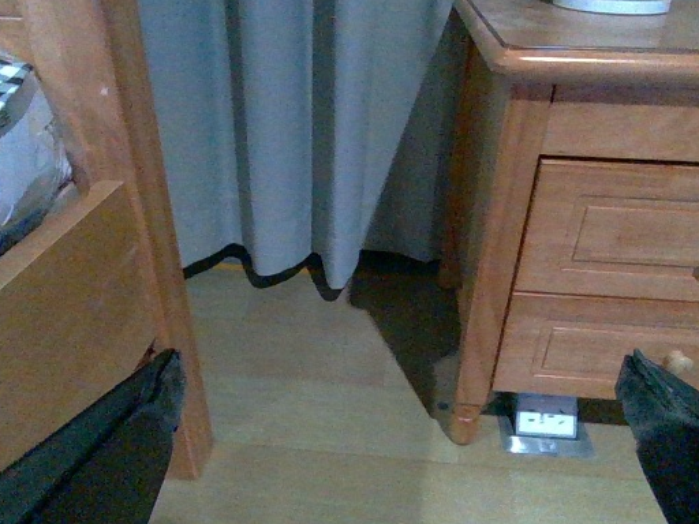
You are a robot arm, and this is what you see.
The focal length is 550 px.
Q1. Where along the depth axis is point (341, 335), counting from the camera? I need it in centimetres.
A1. 88.7 centimetres

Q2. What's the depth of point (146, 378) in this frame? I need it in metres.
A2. 0.089 metres

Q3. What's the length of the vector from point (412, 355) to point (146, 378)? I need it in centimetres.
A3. 78.0 centimetres

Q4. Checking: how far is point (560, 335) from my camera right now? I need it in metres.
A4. 0.597 metres

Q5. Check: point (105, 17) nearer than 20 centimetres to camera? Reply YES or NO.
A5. NO

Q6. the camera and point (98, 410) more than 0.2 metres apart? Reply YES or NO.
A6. NO

